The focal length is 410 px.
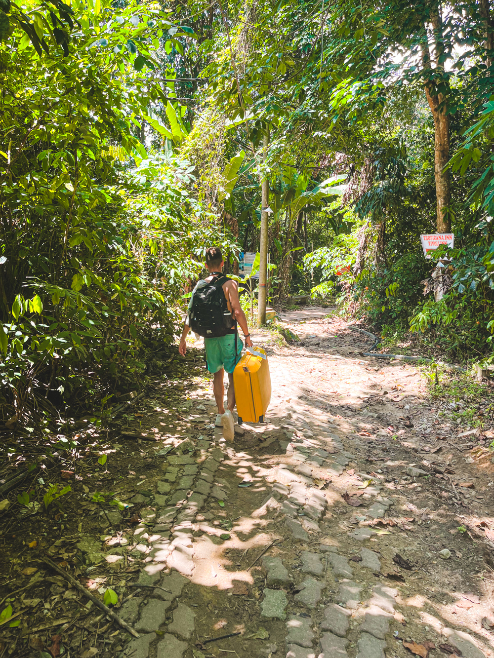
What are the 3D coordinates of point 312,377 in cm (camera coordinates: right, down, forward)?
(125, 93, 786)

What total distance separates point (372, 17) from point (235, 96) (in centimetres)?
272

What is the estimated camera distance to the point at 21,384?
3359mm

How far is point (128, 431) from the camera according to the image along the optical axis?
4508mm

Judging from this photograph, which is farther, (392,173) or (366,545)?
(392,173)

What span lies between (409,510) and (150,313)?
4.10 metres

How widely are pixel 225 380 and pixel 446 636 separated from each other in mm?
5057

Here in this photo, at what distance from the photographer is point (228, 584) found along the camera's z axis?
2645mm

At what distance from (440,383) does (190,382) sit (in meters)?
3.91

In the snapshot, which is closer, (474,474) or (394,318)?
(474,474)

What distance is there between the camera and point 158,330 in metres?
5.92

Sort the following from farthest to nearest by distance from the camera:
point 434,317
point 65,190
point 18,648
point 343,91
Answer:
point 434,317 > point 343,91 > point 65,190 > point 18,648

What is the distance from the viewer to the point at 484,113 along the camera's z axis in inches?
108

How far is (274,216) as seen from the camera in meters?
17.0

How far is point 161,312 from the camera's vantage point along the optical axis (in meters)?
5.48

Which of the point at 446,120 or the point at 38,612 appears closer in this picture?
the point at 38,612

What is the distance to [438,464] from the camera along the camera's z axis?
4520 mm

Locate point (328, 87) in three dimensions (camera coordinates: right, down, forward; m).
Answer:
(1.21, -3.58, 6.13)

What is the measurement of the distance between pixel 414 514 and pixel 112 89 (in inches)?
166

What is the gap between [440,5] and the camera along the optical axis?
6.26m

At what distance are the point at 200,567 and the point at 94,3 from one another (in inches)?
160

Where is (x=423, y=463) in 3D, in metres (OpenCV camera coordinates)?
(1.92, 1.47, 4.52)

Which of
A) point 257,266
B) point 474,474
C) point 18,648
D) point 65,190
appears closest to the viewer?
point 18,648
